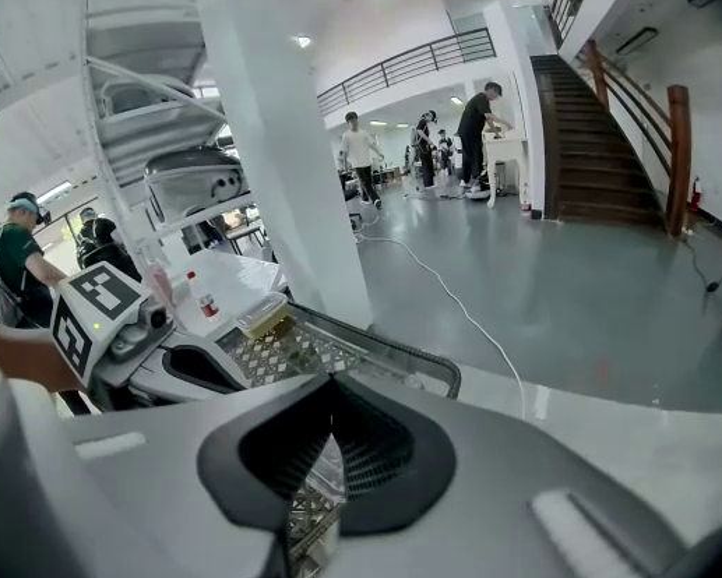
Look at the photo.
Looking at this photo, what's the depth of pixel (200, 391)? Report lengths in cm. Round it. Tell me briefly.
14 cm.

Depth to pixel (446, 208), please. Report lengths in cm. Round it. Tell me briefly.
I'd estimate 235 cm.

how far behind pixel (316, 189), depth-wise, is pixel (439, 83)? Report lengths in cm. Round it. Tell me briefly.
Depth difference is 278 cm.

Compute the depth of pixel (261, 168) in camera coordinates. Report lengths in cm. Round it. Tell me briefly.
Roughly 54 cm.

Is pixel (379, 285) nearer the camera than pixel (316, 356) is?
nope

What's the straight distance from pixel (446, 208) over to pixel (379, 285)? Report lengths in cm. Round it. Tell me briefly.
Just about 165 cm.

